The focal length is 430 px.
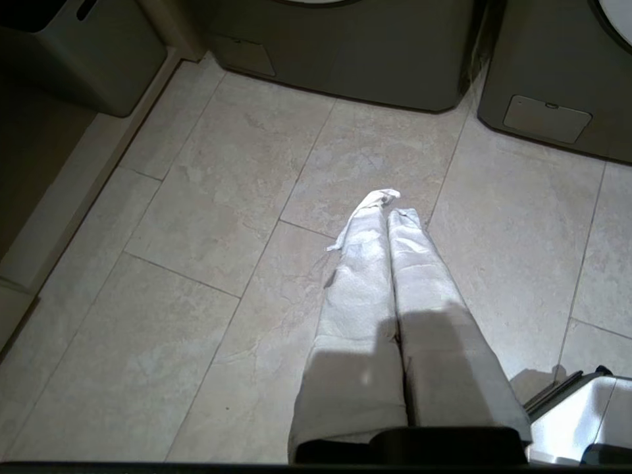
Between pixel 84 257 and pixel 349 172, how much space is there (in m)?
0.718

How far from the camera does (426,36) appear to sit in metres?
0.849

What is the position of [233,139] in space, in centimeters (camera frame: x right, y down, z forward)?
(-22.4, -26.5, 117.4)

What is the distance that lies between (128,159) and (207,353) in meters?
0.598

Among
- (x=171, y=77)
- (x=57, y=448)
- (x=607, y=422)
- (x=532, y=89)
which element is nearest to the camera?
(x=607, y=422)

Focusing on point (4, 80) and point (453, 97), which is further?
point (4, 80)

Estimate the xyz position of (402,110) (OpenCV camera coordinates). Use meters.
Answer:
(0.226, -0.332, 1.109)

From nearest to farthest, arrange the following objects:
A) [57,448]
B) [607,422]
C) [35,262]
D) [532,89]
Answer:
[607,422], [532,89], [57,448], [35,262]

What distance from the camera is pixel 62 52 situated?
3.133 ft

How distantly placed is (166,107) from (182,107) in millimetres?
49

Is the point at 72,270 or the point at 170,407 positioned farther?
the point at 72,270

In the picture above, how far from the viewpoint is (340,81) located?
3.543 feet

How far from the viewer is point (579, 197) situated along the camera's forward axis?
0.932 m

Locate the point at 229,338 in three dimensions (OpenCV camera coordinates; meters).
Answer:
(-0.197, 0.231, 0.979)

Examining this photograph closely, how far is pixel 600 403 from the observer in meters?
0.562

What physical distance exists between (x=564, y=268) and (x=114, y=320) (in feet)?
3.437

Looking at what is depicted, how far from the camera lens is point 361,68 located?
1.008 meters

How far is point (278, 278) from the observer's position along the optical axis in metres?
1.005

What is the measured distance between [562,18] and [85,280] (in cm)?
118.5

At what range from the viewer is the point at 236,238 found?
1.063m

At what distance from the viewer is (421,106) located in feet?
3.490

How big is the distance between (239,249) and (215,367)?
0.914 feet

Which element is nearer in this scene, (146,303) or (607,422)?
(607,422)
